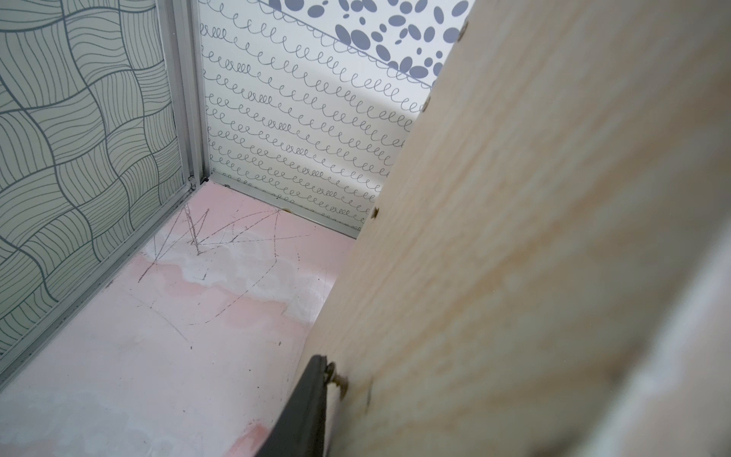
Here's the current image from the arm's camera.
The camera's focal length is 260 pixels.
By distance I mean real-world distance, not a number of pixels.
Going straight from the point at column 197, row 389 to the point at column 98, row 413 covers 3.0in.
Of the point at column 98, row 413 and the point at column 97, row 261, the more remote from the camera is the point at column 97, row 261.
Seen from the camera, the point at column 460, row 186 lies at a depth of 2.5in.
The estimated depth of the point at column 320, row 82 from the camera is 13.9in.
The point at column 112, row 78 has a depth from the camera of 11.0in.
From the look of it, the point at column 115, row 69 is 11.0in from the camera.
The real-world distance between the point at column 320, row 82 and the point at column 460, row 186 is approximately 13.7in.
The actual distance between the point at column 115, row 69 and the point at column 112, row 78 is close to 0.4in.
